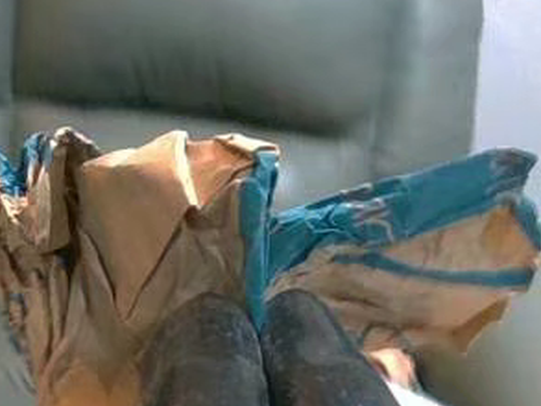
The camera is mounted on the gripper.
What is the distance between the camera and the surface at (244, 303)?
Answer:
about 103 mm
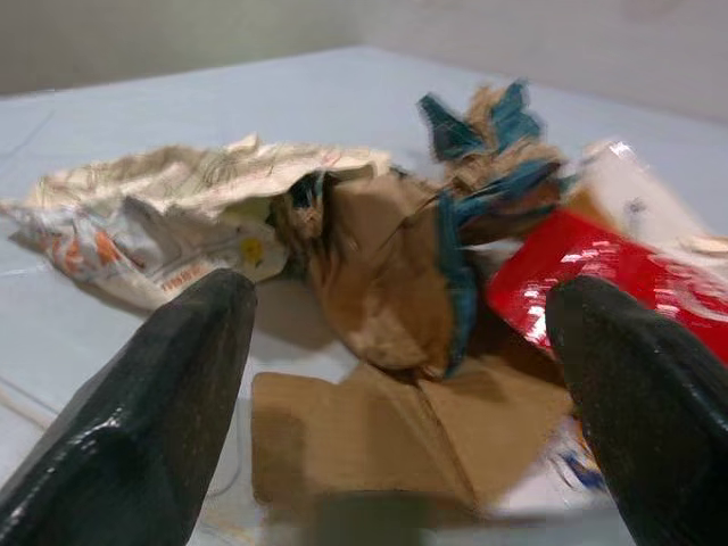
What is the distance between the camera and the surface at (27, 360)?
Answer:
about 146 mm
